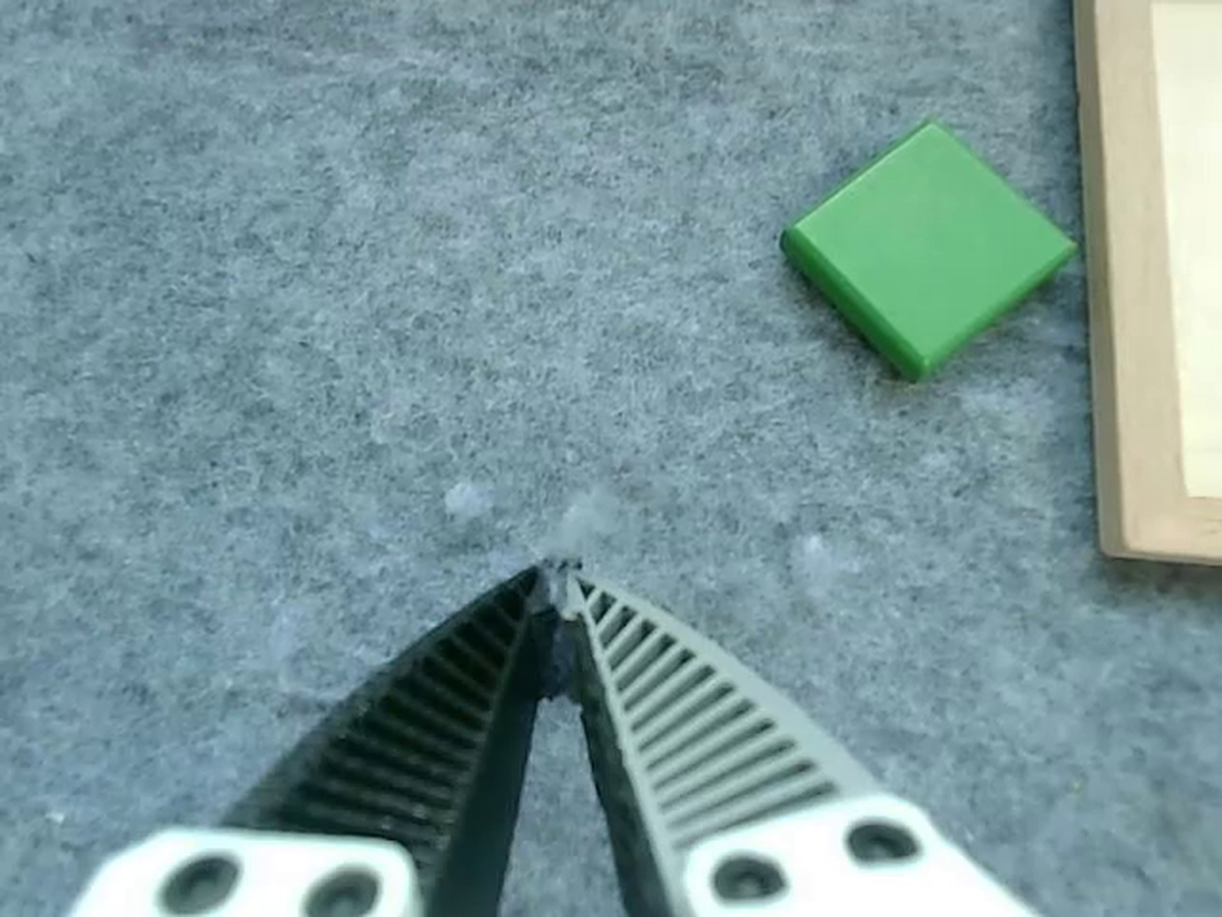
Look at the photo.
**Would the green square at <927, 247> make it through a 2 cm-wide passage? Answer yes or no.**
No.

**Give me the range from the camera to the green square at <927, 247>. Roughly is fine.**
15 cm.

